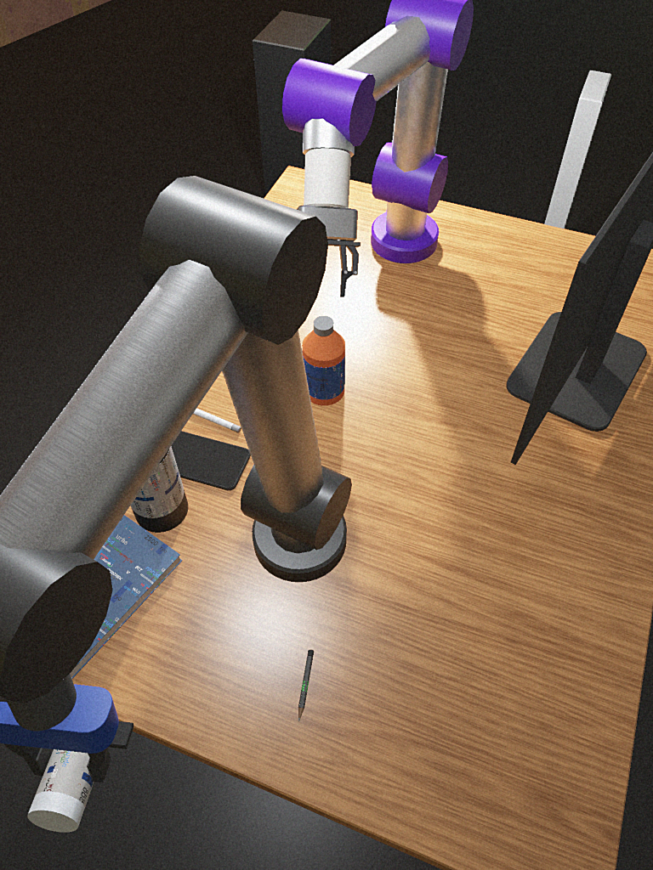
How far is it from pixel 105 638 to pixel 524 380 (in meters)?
0.73

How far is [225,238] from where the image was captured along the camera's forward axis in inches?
19.96

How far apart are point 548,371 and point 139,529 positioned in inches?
22.70

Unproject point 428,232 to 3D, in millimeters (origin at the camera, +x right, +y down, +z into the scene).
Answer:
(191, -378, 1363)

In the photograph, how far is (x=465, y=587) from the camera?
3.184 ft

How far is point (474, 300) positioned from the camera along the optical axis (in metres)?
1.30

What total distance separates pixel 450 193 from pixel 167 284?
272.6 cm

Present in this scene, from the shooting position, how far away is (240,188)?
304.7 centimetres

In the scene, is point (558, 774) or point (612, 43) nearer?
point (558, 774)

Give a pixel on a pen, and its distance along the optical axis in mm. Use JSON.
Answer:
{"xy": [217, 420], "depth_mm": 1131}

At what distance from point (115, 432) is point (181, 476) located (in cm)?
60.0

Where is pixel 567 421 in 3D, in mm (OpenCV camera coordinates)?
(374, -20, 1137)

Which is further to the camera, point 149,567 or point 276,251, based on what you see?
point 149,567

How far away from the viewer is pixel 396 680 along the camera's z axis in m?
0.90

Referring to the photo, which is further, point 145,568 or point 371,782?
point 145,568

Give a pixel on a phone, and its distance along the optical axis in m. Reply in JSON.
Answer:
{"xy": [209, 460], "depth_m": 1.087}

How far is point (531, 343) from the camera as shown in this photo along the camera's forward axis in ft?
4.02

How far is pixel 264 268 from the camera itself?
497 mm

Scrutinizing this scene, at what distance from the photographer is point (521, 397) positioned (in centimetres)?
115.7
